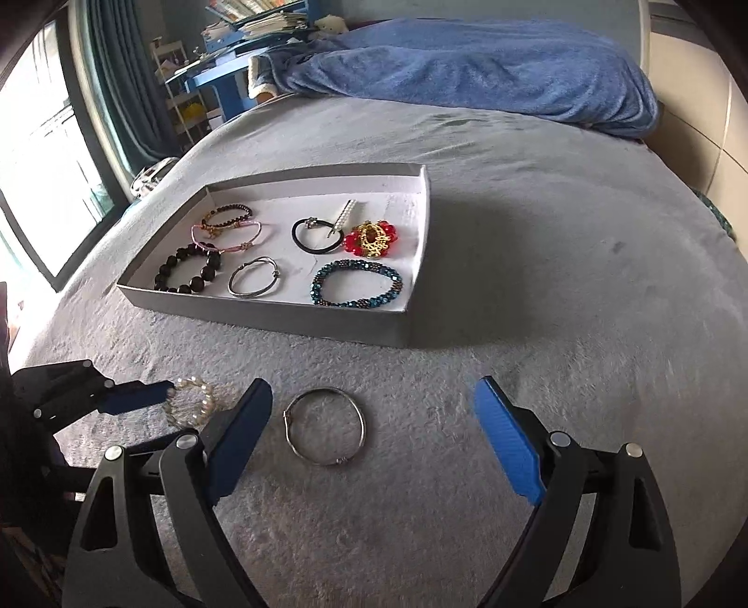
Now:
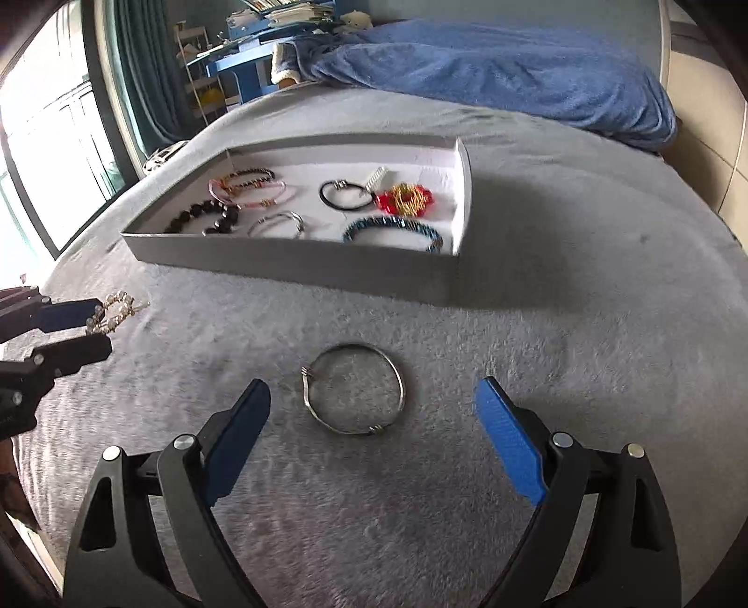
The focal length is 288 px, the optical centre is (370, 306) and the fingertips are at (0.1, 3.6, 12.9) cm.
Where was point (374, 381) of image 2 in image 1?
[340, 420]
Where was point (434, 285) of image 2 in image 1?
[391, 332]
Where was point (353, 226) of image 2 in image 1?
[321, 271]
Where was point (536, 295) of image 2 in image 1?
[494, 328]
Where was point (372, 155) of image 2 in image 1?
[342, 185]
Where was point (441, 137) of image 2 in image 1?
[407, 165]
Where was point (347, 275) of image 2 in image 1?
[316, 326]
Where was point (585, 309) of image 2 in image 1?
[542, 338]
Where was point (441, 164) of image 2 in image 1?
[408, 191]
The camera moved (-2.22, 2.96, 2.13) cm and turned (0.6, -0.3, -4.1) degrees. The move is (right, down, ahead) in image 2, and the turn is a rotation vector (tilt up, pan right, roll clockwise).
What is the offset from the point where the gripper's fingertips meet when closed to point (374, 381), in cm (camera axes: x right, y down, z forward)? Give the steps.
In image 1: (340, 420)
Lens distortion: small
Without the rotation = (340, 420) rotated by (-0.6, 0.3, 4.1) degrees = (333, 421)
Disparity in x = 333 - 374 = -41 px
Pixels from centre = 333 - 370 = -37 px
Depth = (focal length * move right - pixels from centre * move ahead) / disparity = (288 * (-2.22) - (-37) * 2.13) / (-41) = (-639.36 - (-78.81)) / (-41) = -560.55 / (-41) = 13.7 cm
Right of the camera = (x - centre x) * depth / focal length = (374 - 370) * 13.7 / 288 = 0.2 cm
Down from the camera = (y - centre y) * depth / focal length = (381 - 306) * 13.7 / 288 = 3.6 cm
Offset = (right, down, depth) - fingertips = (0.2, 3.6, 13.7) - (0.1, 3.6, 12.9) = (0.1, 0.0, 0.8) cm
Is that point where the fingertips would close? maybe
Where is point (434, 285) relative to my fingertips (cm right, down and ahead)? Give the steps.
In image 1: (391, 332)
Lens distortion: small
Without the rotation = (391, 332) rotated by (-0.6, 0.3, 4.1) degrees = (391, 337)
Disparity in y = 337 - 285 = 52 px
Pixels from centre = 337 - 306 = 31 px
Depth = (focal length * move down - pixels from centre * move ahead) / disparity = (288 * 2.96 - 31 * 2.13) / 52 = (852.48 - 66.03) / 52 = 786.45 / 52 = 15.1 cm
Right of the camera = (x - centre x) * depth / focal length = (434 - 370) * 15.1 / 288 = 3.4 cm
Down from the camera = (y - centre y) * depth / focal length = (285 - 306) * 15.1 / 288 = -1.1 cm
Offset = (right, down, depth) - fingertips = (3.4, -1.1, 15.1) - (0.1, 3.6, 12.9) = (3.3, -4.7, 2.2) cm
Is that point where the fingertips would close? no
